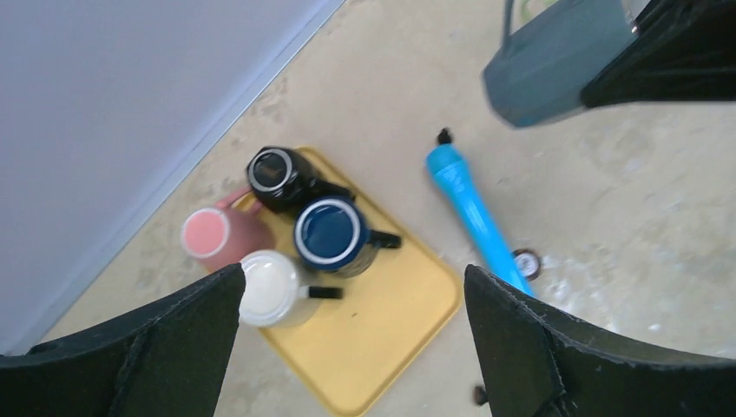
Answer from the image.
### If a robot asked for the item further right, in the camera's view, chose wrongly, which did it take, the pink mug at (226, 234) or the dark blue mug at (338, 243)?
The pink mug

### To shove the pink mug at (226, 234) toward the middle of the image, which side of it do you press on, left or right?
Left

